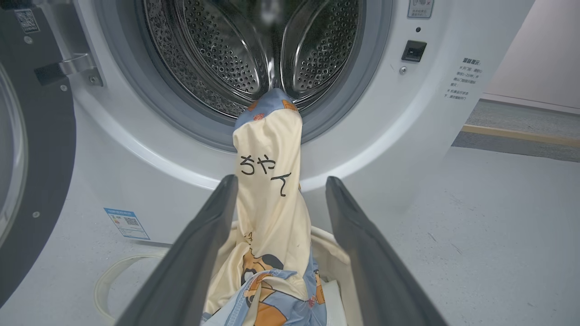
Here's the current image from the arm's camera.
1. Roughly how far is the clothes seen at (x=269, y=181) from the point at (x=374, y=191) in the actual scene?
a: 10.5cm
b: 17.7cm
b
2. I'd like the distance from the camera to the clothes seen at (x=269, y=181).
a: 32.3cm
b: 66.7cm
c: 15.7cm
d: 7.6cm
a
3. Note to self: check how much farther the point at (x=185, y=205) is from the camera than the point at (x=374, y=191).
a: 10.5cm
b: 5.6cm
b
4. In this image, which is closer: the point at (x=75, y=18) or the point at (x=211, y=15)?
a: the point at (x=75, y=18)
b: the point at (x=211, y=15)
a
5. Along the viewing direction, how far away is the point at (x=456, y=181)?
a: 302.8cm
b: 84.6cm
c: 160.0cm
b
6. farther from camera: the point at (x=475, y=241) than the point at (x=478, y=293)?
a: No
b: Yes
b
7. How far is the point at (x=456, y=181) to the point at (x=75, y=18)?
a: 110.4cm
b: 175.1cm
a
